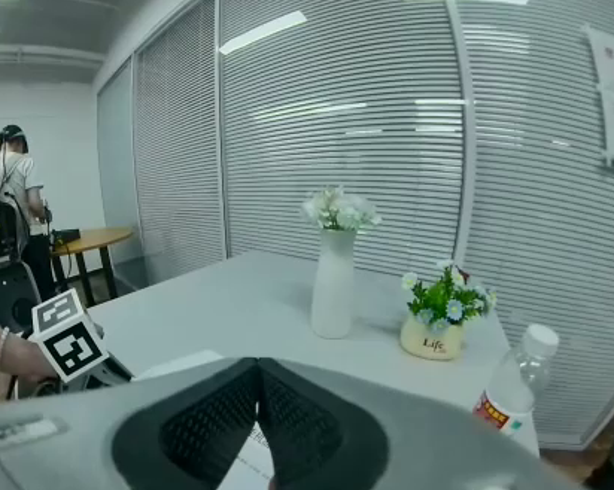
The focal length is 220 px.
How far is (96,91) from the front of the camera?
64.88 inches

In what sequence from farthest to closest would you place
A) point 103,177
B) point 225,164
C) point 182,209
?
point 103,177
point 182,209
point 225,164

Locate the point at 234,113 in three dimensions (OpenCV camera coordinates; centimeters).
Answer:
(-35.6, -69.5, 103.3)

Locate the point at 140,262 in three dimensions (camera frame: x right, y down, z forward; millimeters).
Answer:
(-1630, 186, 1834)

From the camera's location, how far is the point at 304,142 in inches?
36.75

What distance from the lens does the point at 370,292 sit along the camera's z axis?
73.5cm

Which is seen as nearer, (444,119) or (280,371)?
(280,371)

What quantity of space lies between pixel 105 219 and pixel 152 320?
2.77 metres

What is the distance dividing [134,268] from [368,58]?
2.59 meters

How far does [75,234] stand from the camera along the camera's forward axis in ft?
3.87

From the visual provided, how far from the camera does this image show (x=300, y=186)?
995 millimetres

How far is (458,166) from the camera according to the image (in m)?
0.73

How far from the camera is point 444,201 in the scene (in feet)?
2.53

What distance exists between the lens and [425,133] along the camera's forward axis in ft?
2.44

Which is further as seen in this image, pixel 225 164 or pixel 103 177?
pixel 103 177

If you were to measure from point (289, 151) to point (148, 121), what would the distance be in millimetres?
1326
